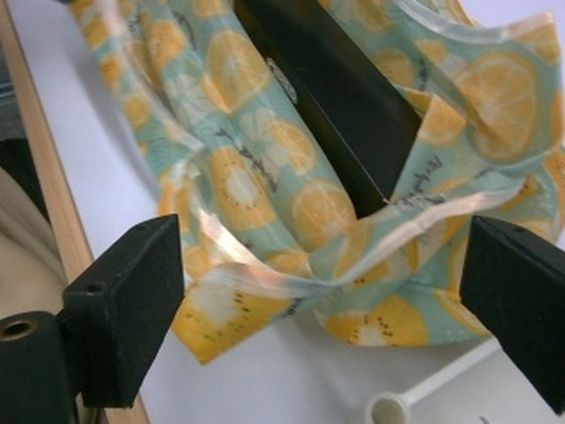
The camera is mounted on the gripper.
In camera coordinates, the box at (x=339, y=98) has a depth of 20.1cm.
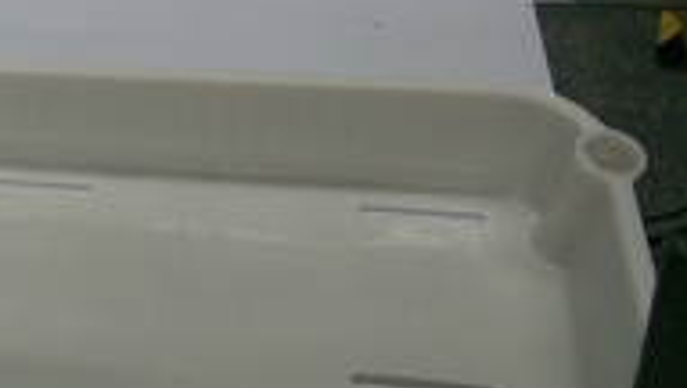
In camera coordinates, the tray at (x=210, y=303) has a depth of 20.9cm.
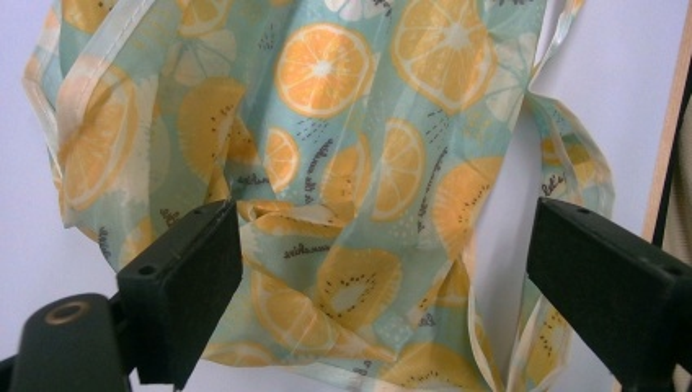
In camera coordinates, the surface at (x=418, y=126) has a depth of 12.3cm.
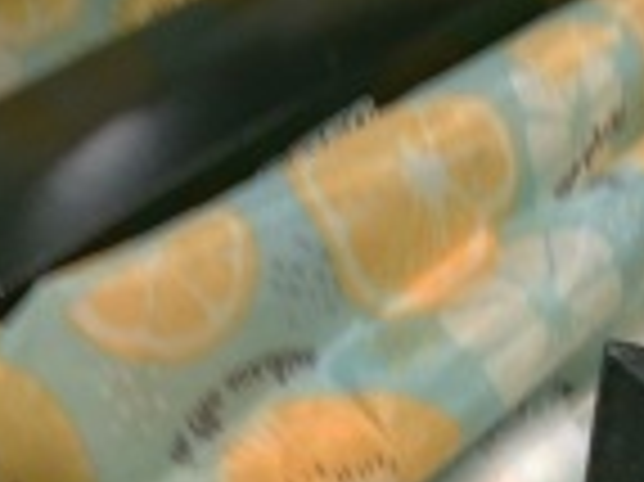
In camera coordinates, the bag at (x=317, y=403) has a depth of 16.7cm.
